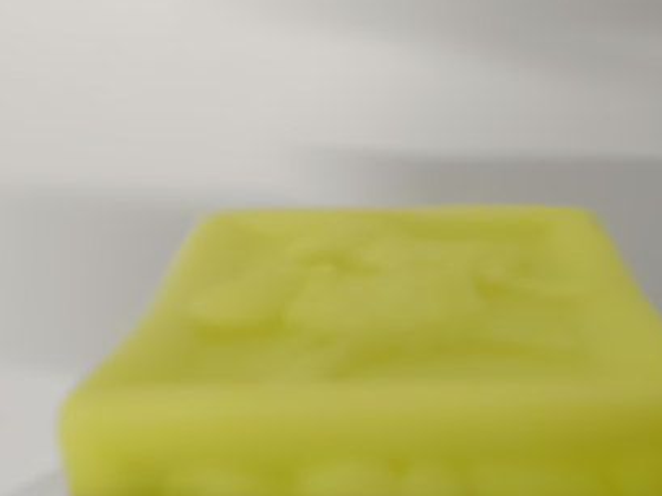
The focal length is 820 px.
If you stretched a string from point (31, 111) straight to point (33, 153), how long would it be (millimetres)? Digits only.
8
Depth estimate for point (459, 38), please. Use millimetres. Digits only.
149
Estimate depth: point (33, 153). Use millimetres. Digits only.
164
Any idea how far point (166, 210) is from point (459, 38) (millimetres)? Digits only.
66
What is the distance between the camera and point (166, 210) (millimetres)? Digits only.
166
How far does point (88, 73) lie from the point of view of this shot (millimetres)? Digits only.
157
